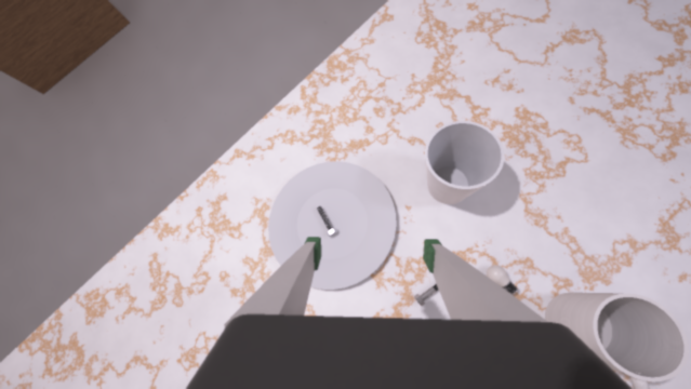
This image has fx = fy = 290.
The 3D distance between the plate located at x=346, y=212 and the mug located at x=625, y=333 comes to 0.33 m.
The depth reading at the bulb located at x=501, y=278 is 0.33 m.
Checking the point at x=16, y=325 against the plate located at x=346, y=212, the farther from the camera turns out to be the point at x=16, y=325.
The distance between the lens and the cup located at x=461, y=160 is 0.38 m.
